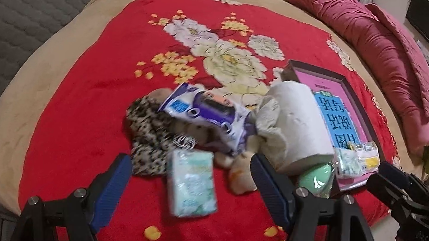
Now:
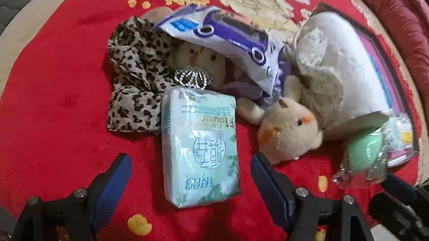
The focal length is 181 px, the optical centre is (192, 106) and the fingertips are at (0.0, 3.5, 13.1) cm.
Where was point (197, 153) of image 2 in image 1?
[189, 187]
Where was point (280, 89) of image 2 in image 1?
[243, 145]
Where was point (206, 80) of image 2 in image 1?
[194, 143]
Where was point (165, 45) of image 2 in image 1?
[168, 119]
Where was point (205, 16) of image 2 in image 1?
[194, 98]
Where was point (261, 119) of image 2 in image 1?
[231, 165]
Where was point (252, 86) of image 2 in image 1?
[223, 145]
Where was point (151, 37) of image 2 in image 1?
[158, 113]
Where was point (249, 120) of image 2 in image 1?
[223, 166]
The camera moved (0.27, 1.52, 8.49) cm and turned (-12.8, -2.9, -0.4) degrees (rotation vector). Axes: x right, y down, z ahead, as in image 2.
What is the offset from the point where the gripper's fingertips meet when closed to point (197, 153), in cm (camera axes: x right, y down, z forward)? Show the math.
In image 1: (189, 187)
Lens distortion: too large to triangulate
Estimated depth ≈ 10.8 cm
Right of the camera = (x − centre x) × depth / focal length = (197 − 192) × 10.8 / 181 = 0.3 cm
Down from the camera = (y − centre y) × depth / focal length = (153 − 106) × 10.8 / 181 = 2.8 cm
Offset = (right, down, depth) − fingertips = (0.3, 2.8, 10.8) − (0.0, 3.5, 13.1) = (0.3, -0.7, -2.3) cm
Between the fingers? maybe
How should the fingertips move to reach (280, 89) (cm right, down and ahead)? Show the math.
In image 1: (243, 145)
Lens distortion: too large to triangulate
Estimated depth ≈ 14.0 cm
Right of the camera ≈ 7.4 cm
Down from the camera ≈ -1.4 cm
Offset = (right, down, depth) − fingertips = (7.4, -1.4, 14.0) − (0.0, 3.5, 13.1) = (7.4, -4.9, 0.9) cm
Between the fingers? no
